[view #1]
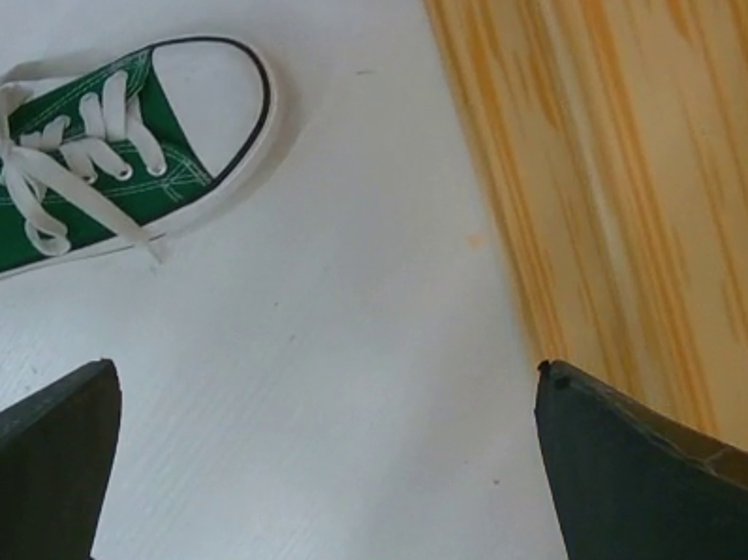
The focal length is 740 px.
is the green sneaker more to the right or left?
left
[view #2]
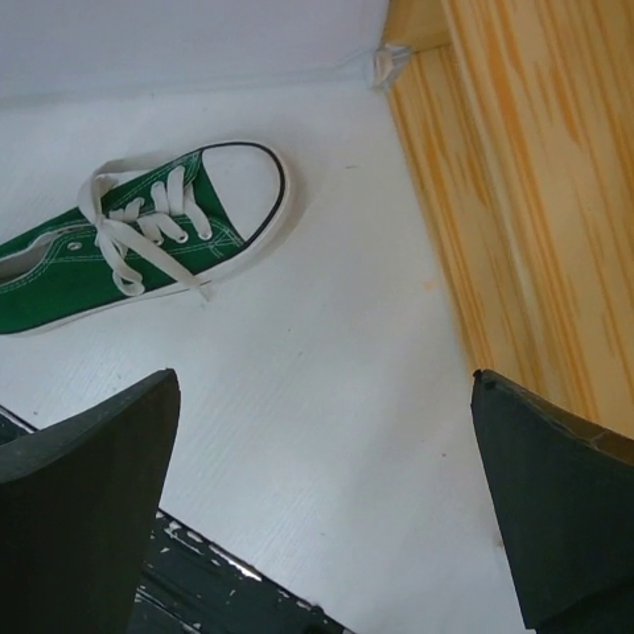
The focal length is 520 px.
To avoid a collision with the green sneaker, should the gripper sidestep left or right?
right
